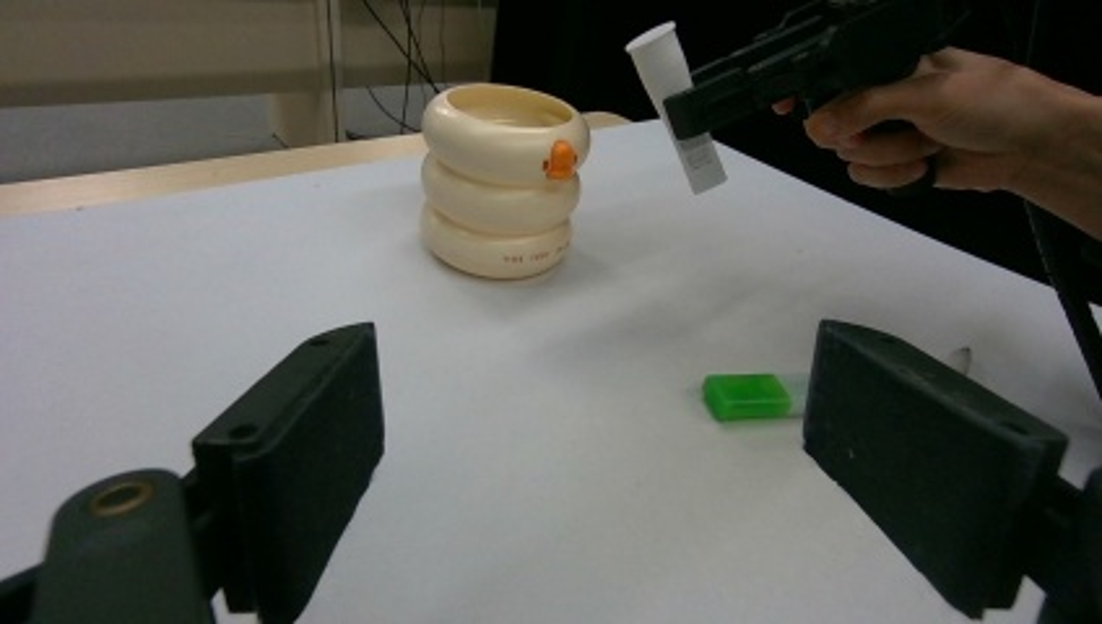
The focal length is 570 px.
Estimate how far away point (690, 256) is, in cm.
43.4
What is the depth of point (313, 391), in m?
0.072
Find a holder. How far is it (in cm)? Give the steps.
Pixel: (502, 183)
Edges: (422, 182), (578, 182)
Span in the image = 578 - 422 = 156 px
True span ≈ 9.5 cm
Distance from the camera = focal length · true span / span in the image = 570 · 9.5 / 156 = 34.7 cm
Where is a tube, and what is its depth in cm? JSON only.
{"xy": [661, 63], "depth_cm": 28.3}
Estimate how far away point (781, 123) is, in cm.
91.9
